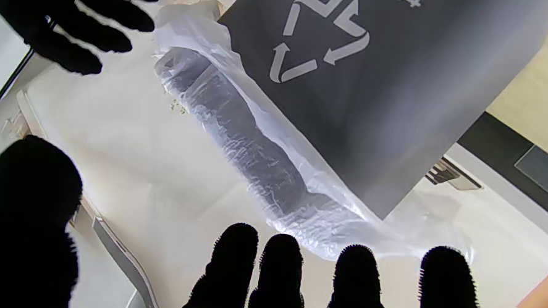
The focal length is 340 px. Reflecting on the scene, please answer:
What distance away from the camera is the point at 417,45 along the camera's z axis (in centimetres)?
23.4

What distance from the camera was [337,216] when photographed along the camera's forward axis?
235 millimetres

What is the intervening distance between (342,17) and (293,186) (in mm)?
127

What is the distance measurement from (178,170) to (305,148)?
0.516 meters

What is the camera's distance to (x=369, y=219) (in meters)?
0.237

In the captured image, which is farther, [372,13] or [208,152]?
[208,152]

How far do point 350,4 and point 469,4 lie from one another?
73mm

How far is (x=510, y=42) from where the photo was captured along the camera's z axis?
0.244 m

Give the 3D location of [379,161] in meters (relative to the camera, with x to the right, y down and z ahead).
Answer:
(0.070, 0.006, 0.242)

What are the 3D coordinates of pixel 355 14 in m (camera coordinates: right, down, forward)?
(0.056, -0.098, 0.253)

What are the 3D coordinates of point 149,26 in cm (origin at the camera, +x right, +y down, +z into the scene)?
(-11.3, -11.5, 29.9)

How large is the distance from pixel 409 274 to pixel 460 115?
388mm

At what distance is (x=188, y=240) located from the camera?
2.113ft

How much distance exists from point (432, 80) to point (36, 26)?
11.34 inches

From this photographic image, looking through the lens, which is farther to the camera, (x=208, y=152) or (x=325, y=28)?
(x=208, y=152)

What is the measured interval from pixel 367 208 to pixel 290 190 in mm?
54

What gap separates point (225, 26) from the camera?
299 mm

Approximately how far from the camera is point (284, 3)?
0.282 m

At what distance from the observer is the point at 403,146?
0.243m

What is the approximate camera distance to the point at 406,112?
0.774ft
